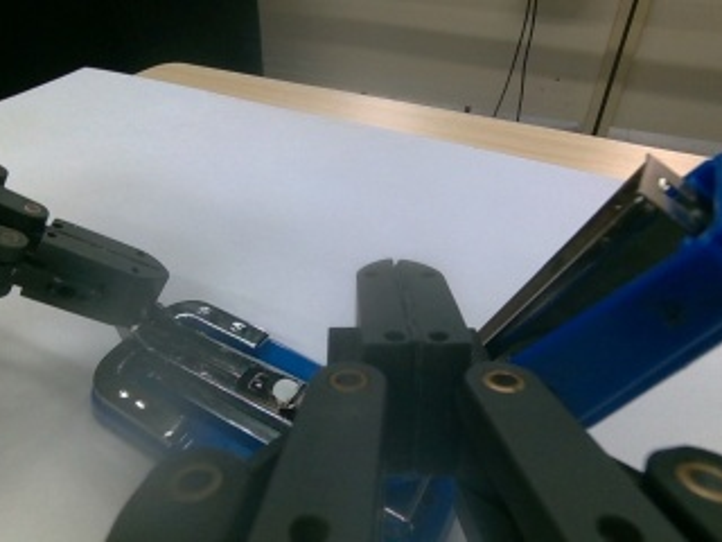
Input: distance from pixel (x=201, y=231) to pixel (x=294, y=202)? Report lengths in centimetres. Digits only.
Output: 5.4
Input: Find the difference in distance from the camera, pixel (x=612, y=48) versus pixel (x=294, y=202). Report lengths in centimetres. Digits only.
Output: 91.3
Input: the depth at pixel (x=569, y=84)? Report lengths in centimetres. Digits only.
Output: 128.4
Input: What's the depth of pixel (x=515, y=91) in this frame? Report lengths in centimetres. Digits only.
Output: 132.4
Input: Along the viewing direction, how far away is pixel (x=502, y=457)? Report lengths in centimetres. Digits only.
Output: 5.6
Input: I'd like the distance from the camera to pixel (x=201, y=231). Report lengths in centimetres. Digits only.
Output: 26.3
